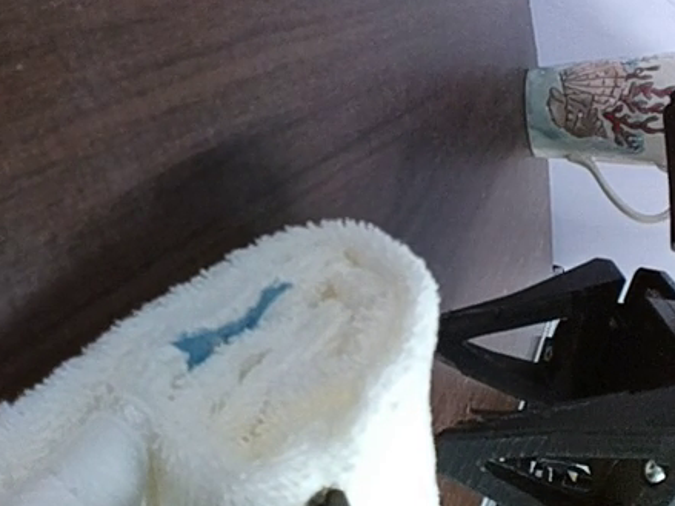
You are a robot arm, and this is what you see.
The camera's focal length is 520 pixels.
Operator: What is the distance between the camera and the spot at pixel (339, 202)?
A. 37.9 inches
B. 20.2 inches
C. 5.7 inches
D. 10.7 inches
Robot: C. 5.7 inches
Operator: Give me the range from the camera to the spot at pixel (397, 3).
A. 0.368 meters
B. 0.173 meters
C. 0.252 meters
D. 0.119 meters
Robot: B. 0.173 meters
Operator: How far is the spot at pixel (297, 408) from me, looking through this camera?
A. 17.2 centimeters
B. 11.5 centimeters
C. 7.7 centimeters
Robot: C. 7.7 centimeters
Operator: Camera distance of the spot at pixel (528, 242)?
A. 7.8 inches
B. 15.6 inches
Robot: B. 15.6 inches
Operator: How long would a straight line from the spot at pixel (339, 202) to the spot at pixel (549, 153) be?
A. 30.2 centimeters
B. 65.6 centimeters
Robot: A. 30.2 centimeters
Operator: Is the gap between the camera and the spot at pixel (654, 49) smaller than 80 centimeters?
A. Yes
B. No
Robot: A. Yes
